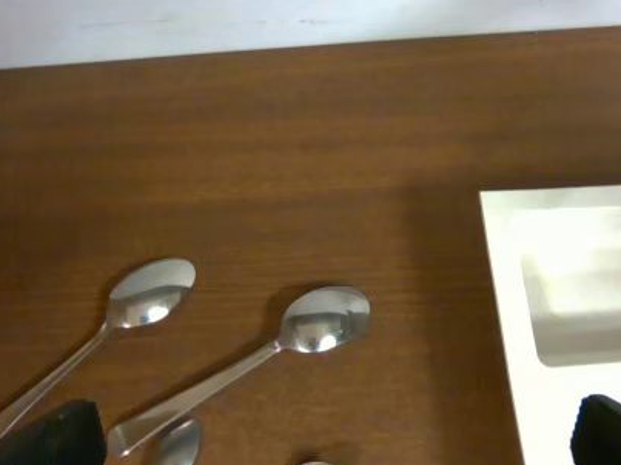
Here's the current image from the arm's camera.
(1) For alignment with the shiny metal spoon at pixel (150,291), what lateral step should the arm take?
(1) right by 13.1 cm (2) left by 13.1 cm
Solution: 2
(2) How far is the shiny metal spoon at pixel (150,291) from me, looking through this camera?
(1) 307.6 cm (2) 34.3 cm (3) 148.0 cm (4) 71.2 cm
Solution: 2
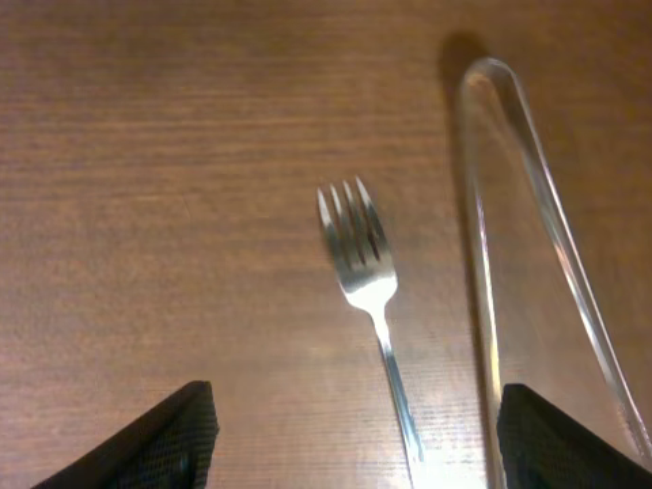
(3) How far is the fork at pixel (351,230) from me, looking through this camera?
(1) 7.4 cm (2) 12.2 cm (3) 20.0 cm
Solution: 3
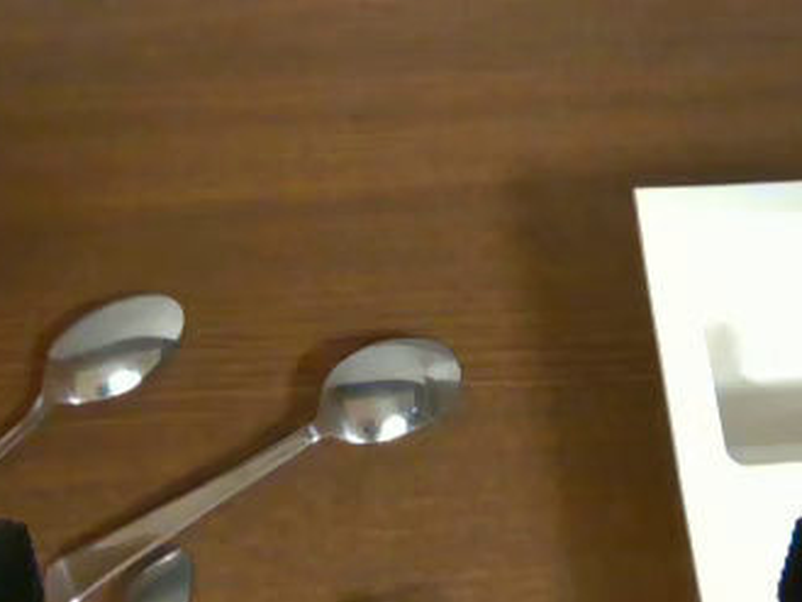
(4) How far is the shiny metal spoon at pixel (118,339) from me, looking through this camera?
(1) 68.9 cm (2) 17.2 cm (3) 34.5 cm (4) 8.6 cm
Solution: 3
